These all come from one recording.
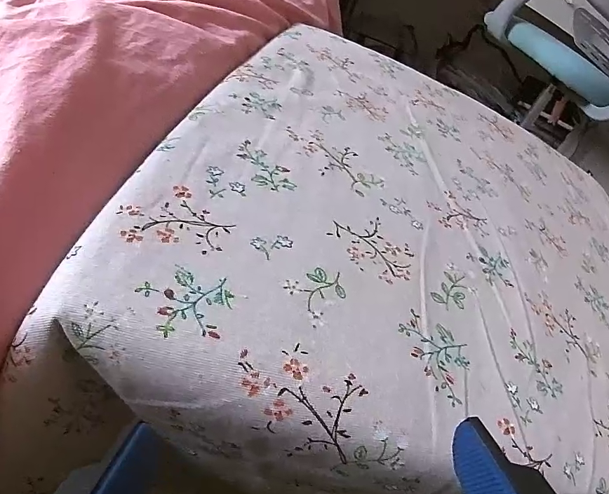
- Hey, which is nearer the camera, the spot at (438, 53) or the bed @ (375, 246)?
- The nearer one is the bed @ (375, 246).
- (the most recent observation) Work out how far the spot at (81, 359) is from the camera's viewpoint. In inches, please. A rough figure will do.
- Its depth is about 7 inches.
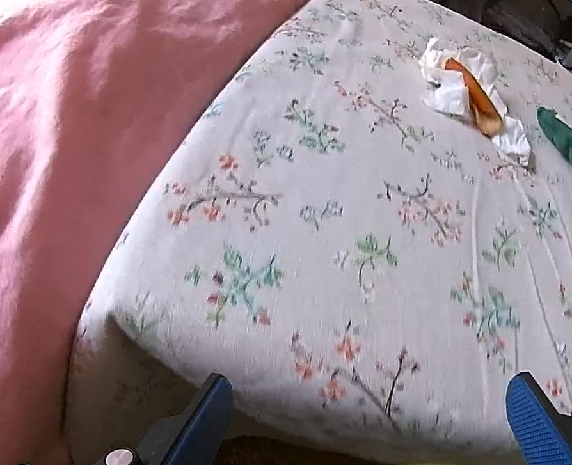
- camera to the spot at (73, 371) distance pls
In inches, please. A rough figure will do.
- Somewhere near 7 inches.
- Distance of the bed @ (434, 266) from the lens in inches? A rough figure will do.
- 8 inches, roughly.
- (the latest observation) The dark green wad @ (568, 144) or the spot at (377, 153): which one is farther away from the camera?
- That's the dark green wad @ (568, 144).
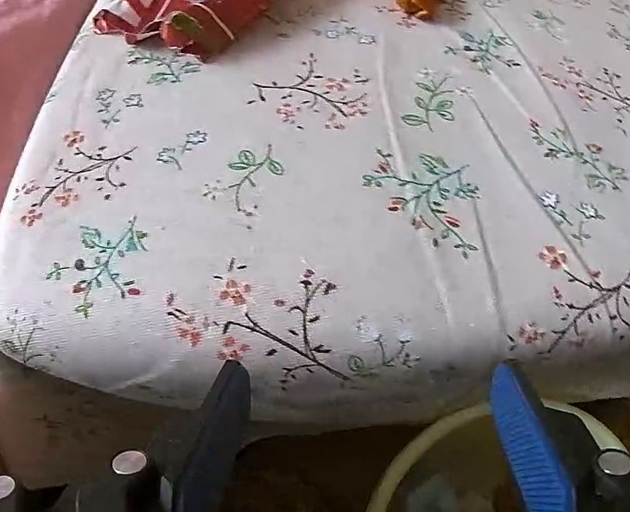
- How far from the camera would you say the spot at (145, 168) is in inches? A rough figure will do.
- The camera is 7 inches from the spot at (145, 168).
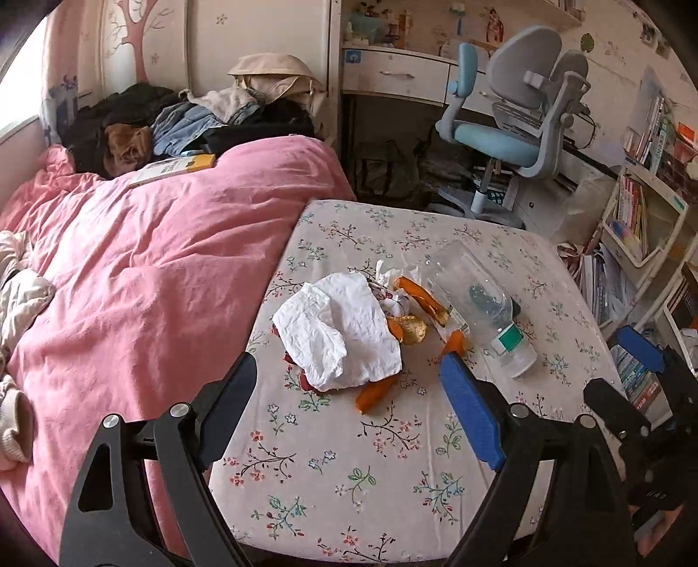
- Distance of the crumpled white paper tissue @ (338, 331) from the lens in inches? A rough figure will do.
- The crumpled white paper tissue @ (338, 331) sits about 8 inches away.
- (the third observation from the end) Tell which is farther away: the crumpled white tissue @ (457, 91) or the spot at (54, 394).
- the crumpled white tissue @ (457, 91)
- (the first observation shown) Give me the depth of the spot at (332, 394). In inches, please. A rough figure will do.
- 7 inches from the camera.
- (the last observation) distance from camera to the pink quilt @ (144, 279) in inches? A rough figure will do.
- Looks like 9 inches.
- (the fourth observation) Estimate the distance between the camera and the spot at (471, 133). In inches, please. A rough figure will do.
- I'd say 26 inches.
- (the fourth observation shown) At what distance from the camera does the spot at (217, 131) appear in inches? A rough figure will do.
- Depth: 23 inches.
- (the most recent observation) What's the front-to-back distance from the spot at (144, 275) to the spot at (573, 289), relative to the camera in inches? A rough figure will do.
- About 4 inches further away.
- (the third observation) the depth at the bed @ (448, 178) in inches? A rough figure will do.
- The bed @ (448, 178) sits about 7 inches away.
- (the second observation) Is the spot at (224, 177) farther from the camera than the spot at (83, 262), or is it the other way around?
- Farther: the spot at (224, 177)
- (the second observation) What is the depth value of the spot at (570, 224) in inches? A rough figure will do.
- Maybe 9 inches.
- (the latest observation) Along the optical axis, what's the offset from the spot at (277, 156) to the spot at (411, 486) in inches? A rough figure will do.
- Looks like -14 inches.
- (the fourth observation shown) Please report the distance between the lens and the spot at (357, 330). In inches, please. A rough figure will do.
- Around 9 inches.
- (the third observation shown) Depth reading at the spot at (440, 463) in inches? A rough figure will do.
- Looks like 16 inches.
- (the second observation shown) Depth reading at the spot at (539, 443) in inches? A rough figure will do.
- Close to 3 inches.
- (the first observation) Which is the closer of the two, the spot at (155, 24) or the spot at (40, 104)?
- The spot at (40, 104) is nearer the lens.
